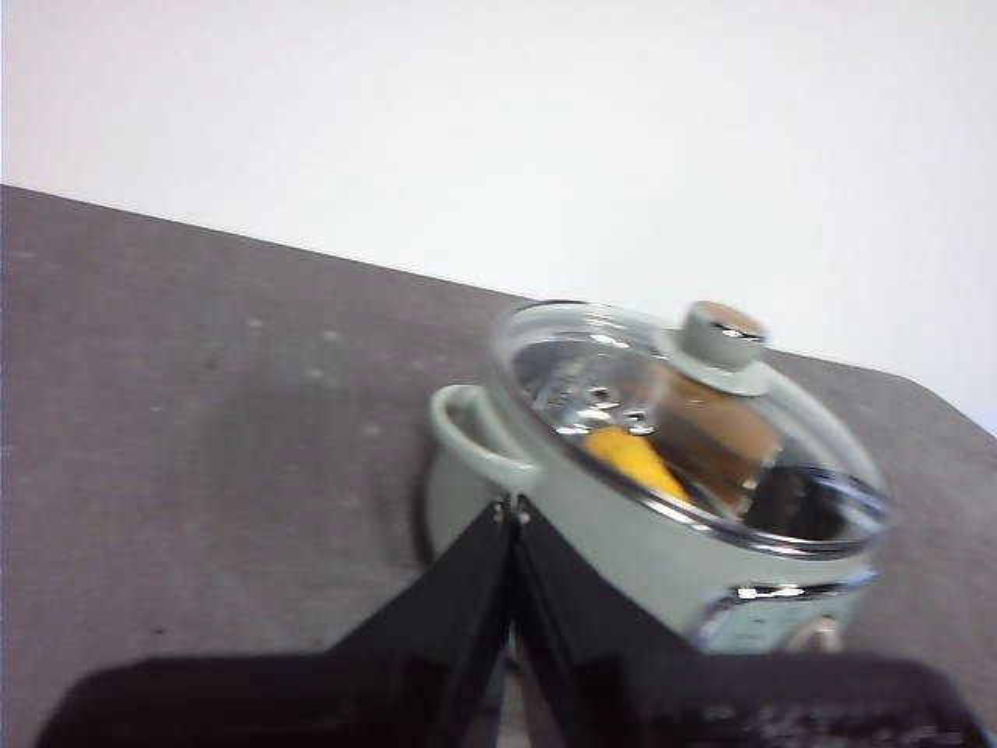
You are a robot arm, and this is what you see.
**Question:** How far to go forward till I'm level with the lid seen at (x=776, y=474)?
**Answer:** 303 millimetres.

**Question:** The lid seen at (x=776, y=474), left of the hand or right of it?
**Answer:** Right.

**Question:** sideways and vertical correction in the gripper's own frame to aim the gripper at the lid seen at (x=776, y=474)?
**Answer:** 177 millimetres right; 155 millimetres down.

